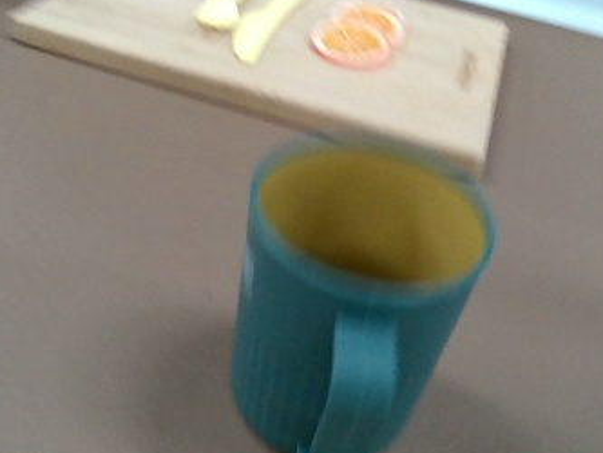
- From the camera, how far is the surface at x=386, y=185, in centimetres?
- about 25.4 centimetres
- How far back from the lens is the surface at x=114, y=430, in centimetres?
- about 25.9 centimetres
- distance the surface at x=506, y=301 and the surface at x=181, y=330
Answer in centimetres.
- about 16.1 centimetres
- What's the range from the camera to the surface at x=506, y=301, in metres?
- about 0.351 metres
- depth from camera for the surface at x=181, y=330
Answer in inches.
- about 11.9 inches
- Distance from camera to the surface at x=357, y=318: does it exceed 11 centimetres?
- yes
